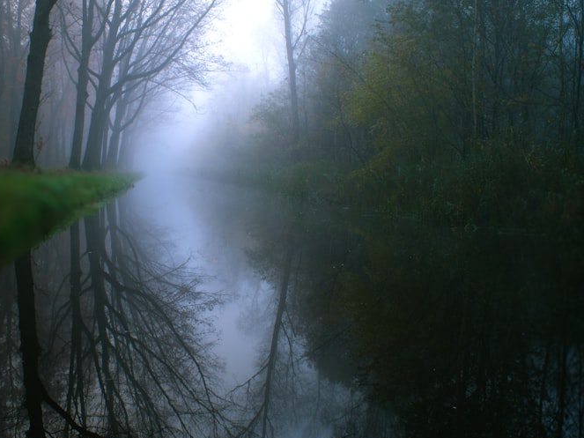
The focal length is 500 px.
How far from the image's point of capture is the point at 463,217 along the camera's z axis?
9184mm

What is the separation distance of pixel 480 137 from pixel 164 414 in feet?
34.7

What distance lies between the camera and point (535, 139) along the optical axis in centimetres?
1182

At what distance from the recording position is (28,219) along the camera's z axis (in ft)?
14.2

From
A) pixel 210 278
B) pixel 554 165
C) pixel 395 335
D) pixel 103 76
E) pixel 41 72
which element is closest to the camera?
pixel 395 335

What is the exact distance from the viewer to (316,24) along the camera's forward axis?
2477 centimetres

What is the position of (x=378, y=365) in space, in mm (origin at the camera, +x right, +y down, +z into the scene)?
(476, 807, 2802)

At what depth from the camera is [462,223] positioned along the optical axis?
30.1 feet

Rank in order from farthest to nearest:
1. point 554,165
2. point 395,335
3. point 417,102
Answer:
point 417,102, point 554,165, point 395,335

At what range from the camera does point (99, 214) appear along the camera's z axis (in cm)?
1028

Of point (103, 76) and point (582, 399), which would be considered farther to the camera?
point (103, 76)

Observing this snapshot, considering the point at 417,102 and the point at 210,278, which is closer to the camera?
the point at 210,278

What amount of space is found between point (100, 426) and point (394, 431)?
1.22 m

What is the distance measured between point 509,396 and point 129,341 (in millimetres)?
2120

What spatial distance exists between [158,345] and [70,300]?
44.3 inches

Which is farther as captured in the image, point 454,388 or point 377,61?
point 377,61

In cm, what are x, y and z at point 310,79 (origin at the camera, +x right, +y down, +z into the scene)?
(88, -665, 2394)

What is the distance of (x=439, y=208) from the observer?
31.9ft

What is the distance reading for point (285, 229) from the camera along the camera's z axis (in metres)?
9.04

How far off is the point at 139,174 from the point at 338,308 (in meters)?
37.6

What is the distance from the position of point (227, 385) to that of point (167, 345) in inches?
26.1

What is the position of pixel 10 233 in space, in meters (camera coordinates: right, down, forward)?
(-1.98, 0.10, 3.53)

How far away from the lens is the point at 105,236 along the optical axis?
7.30m
